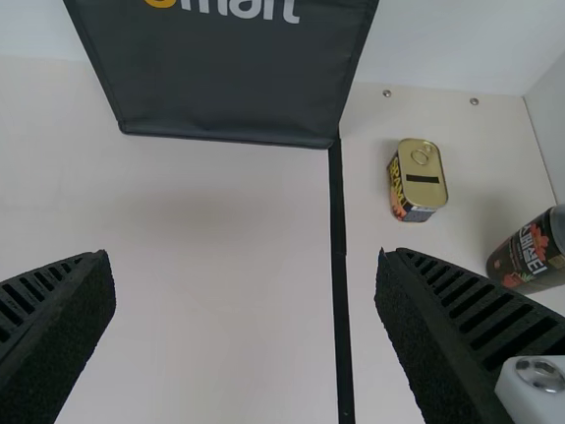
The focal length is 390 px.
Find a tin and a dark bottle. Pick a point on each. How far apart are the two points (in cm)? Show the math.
Tin: pixel (415, 169), depth ≈ 48.1 cm
Dark bottle: pixel (543, 256), depth ≈ 38.7 cm
Gap across the image ≈ 14.1 cm
Depth gap = 48.1 − 38.7 = 9.4 cm
Total distance = √(gap across the image² + depth gap²) = √(14.1² + 9.4²) = 16.9 cm
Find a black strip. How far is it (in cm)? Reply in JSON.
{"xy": [336, 189], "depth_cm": 51.4}
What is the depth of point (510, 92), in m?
0.61
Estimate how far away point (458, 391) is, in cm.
6.8
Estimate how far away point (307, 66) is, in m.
0.42
